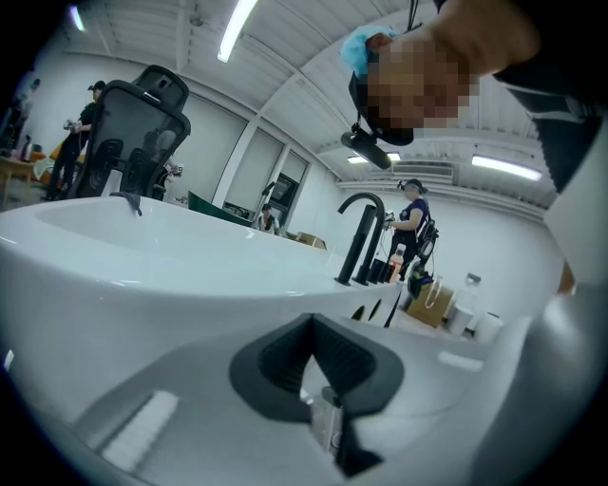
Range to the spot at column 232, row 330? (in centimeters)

Approx. 12.5cm.

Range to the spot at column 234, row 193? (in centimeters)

Approx. 274.7cm.

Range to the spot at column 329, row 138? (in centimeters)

Approx. 275.8cm.

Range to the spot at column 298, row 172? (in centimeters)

Approx. 352.4cm.

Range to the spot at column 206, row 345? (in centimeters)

Approx. 10.8cm.

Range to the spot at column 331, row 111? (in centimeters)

Approx. 198.8cm.

